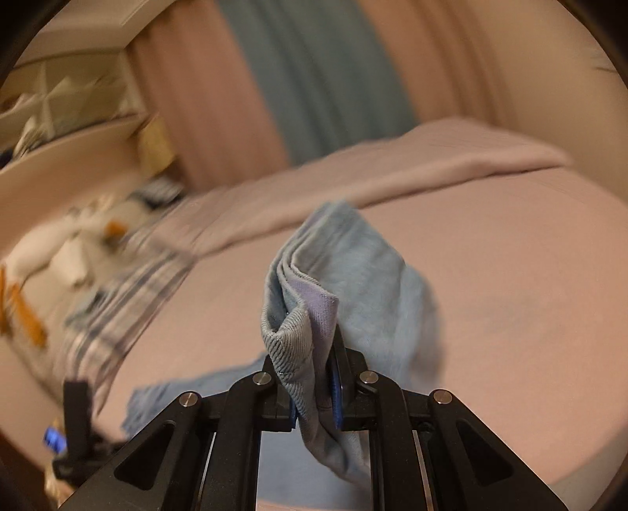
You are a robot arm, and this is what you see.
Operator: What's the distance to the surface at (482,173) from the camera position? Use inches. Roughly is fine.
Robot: approx. 19 in
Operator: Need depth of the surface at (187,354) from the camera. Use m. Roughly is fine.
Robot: approx. 0.40 m
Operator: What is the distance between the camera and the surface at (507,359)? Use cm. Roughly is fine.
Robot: approx. 18 cm
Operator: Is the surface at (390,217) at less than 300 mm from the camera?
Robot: no
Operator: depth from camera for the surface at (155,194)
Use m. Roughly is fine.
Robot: approx. 1.08 m
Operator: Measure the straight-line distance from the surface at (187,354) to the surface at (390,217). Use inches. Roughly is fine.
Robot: approx. 21 in
